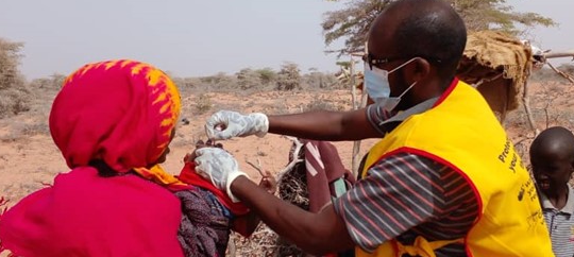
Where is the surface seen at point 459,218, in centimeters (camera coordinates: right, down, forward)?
(42, 22, 132)

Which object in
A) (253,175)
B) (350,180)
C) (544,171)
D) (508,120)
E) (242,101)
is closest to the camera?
(544,171)

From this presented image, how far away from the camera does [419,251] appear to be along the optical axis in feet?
4.65

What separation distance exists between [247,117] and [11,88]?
18775mm

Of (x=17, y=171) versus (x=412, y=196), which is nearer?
(x=412, y=196)

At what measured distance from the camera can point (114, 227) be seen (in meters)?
1.43

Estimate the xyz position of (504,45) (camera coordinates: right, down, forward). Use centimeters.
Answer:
(153, -59, 385)

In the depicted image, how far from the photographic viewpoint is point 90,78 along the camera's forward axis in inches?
59.1

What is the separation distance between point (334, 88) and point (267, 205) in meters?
23.6

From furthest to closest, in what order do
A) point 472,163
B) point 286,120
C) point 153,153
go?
point 286,120, point 153,153, point 472,163

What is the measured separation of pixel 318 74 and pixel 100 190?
32457mm

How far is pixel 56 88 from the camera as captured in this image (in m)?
28.4

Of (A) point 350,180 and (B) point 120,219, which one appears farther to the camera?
(A) point 350,180

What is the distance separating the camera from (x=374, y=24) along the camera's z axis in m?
1.50

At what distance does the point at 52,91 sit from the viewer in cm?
2677

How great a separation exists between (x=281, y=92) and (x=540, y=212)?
21.5m

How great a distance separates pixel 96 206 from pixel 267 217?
1.44 feet

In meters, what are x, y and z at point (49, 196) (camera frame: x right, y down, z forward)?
(-0.62, 0.18, 1.47)

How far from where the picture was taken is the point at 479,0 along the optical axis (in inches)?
628

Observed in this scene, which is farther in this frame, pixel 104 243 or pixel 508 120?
pixel 508 120

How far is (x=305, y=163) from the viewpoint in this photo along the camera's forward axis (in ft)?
9.93

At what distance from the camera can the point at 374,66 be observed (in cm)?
155

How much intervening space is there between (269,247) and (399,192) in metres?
2.44
